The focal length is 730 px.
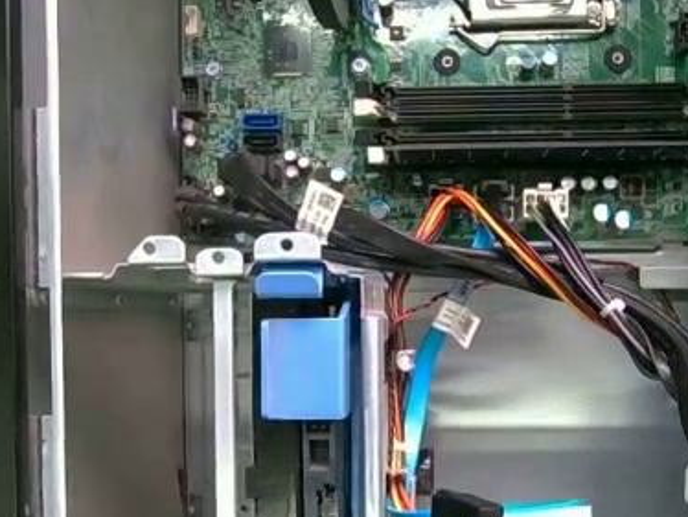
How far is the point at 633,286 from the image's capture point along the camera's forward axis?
32.3 cm

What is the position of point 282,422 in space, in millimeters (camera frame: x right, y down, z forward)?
(-16, 43, 191)

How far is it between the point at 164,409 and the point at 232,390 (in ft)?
0.457

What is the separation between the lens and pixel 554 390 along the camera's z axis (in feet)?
1.082

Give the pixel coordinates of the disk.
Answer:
(306,361)

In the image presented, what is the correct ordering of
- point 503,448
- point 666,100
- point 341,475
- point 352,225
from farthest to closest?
point 503,448 → point 666,100 → point 352,225 → point 341,475

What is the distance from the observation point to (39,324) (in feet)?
0.605

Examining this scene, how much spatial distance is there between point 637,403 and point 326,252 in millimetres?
168

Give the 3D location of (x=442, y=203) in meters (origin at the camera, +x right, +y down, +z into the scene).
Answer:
(0.039, -0.022, 0.291)

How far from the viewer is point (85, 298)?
24.8cm

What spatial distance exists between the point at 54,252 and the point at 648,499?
0.276 meters

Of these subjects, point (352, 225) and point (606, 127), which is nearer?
point (352, 225)

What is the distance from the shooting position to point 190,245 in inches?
13.48

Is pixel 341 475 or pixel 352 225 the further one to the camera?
pixel 352 225

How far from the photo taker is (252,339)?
0.193 meters

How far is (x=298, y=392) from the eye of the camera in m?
0.186

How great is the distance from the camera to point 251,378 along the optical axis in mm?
196

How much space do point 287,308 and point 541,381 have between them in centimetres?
18.2
